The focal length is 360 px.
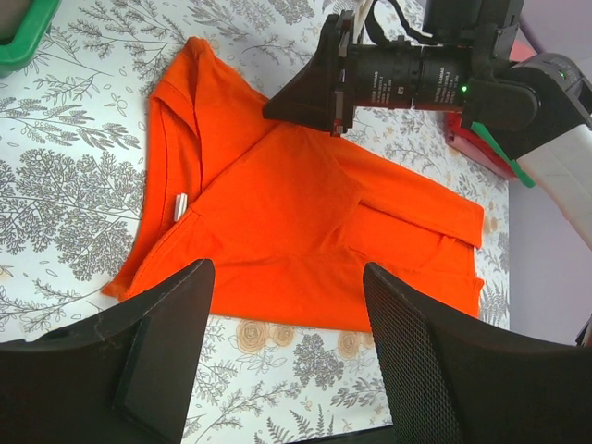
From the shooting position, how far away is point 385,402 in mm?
494

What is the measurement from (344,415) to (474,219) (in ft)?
1.412

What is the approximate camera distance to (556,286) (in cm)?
73.4

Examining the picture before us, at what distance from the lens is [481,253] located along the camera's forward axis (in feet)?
2.319

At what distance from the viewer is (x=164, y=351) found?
9.5 cm

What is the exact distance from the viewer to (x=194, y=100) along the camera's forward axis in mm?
345

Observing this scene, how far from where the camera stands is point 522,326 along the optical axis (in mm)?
765

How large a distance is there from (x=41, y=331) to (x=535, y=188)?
923 millimetres

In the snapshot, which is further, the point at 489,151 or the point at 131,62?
the point at 489,151

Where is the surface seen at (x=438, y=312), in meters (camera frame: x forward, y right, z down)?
(0.091, 0.038, 0.022)

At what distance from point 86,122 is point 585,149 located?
0.390m

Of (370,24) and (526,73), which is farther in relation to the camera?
(370,24)

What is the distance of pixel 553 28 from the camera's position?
71.2cm

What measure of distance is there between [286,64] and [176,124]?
0.176m

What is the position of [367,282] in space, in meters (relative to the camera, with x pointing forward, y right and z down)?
(0.138, 0.030, 0.022)

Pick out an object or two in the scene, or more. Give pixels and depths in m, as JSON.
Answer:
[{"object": "shirt", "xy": [277, 212], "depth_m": 0.403}]

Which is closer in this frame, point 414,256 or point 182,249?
point 182,249

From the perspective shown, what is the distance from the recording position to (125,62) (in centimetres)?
32.3
